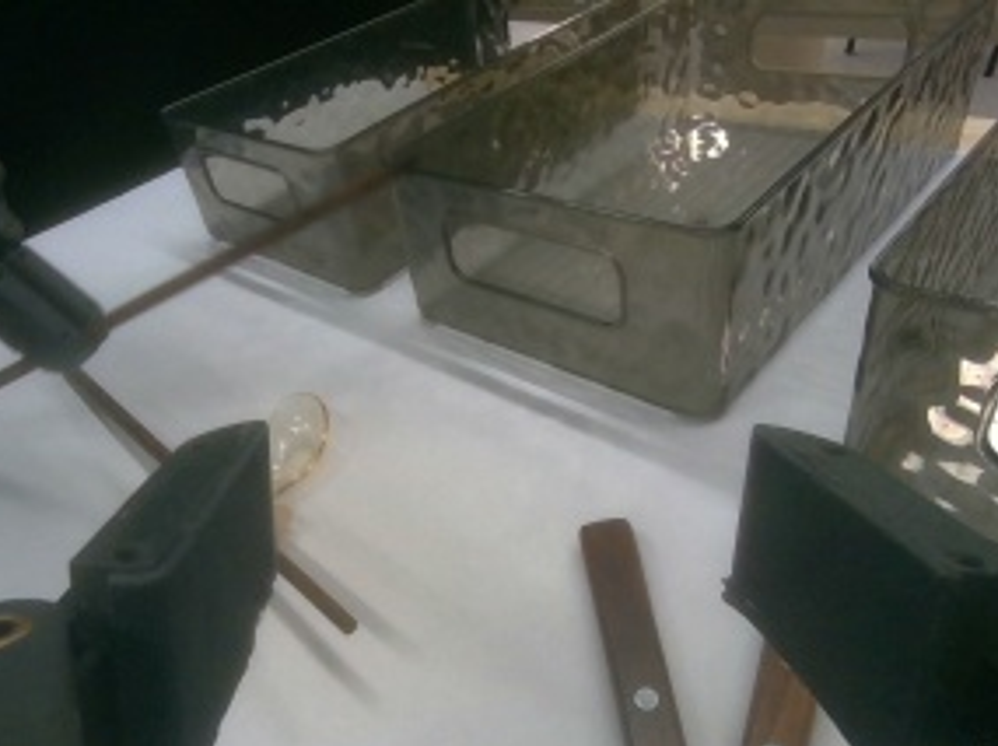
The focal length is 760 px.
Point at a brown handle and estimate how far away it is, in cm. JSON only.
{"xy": [611, 551], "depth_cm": 22.5}
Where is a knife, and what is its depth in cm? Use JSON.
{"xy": [779, 716], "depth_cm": 17.9}
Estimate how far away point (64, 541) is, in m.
0.287
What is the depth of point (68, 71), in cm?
93.3
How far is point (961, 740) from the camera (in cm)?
6.9
